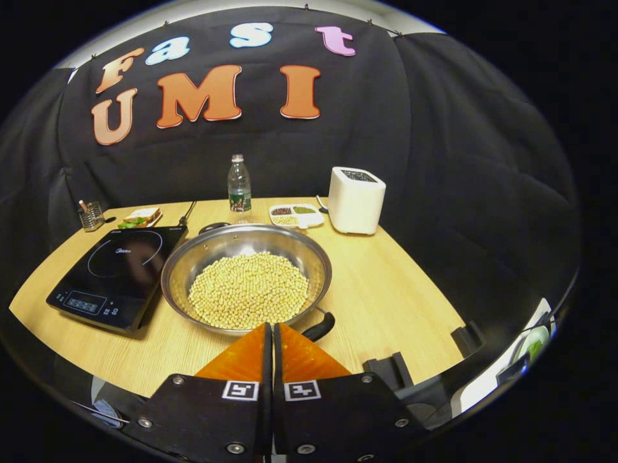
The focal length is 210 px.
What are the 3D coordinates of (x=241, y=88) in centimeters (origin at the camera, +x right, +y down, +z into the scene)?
(-21.6, -62.1, 56.4)

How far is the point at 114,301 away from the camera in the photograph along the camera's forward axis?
0.187 meters

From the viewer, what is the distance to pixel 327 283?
26.0cm

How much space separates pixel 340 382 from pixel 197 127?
86.1 cm

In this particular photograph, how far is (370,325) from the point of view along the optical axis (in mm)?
267

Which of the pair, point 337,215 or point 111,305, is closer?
point 111,305

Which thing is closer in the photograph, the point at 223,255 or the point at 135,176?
the point at 223,255

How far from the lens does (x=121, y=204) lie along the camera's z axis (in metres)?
0.649

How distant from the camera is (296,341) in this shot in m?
0.112

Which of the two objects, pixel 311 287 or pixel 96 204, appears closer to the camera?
pixel 311 287

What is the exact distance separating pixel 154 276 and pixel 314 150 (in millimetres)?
735

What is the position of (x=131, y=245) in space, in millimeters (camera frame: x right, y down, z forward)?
(-378, 34, 320)

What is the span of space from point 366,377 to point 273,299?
0.790 ft

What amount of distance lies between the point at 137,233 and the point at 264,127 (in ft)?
1.985

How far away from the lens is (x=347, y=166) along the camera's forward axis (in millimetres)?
825

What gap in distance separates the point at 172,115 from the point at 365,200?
2.549 feet

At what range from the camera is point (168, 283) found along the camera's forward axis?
0.768 feet

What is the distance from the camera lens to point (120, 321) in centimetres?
16.1

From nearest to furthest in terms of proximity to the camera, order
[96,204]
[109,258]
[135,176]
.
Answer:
[109,258], [96,204], [135,176]

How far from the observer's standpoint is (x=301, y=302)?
287mm

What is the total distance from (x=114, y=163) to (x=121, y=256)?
676 millimetres

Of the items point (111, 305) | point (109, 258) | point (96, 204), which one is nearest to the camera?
point (111, 305)

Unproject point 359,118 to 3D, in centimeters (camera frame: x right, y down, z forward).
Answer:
(23.5, -53.1, 71.9)
